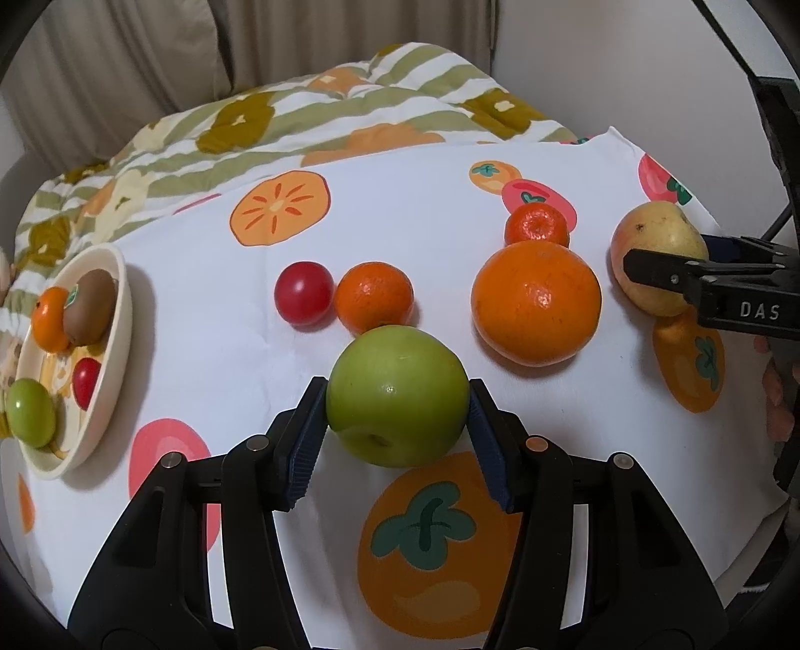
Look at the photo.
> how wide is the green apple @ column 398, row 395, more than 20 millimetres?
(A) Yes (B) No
(A)
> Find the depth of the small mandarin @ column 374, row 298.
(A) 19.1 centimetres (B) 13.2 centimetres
(B)
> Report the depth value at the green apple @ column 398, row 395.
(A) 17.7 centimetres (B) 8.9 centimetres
(B)
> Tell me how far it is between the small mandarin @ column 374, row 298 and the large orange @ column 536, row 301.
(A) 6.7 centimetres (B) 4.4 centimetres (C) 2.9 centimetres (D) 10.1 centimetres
(A)
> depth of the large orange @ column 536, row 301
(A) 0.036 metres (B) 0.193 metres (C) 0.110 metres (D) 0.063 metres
(C)
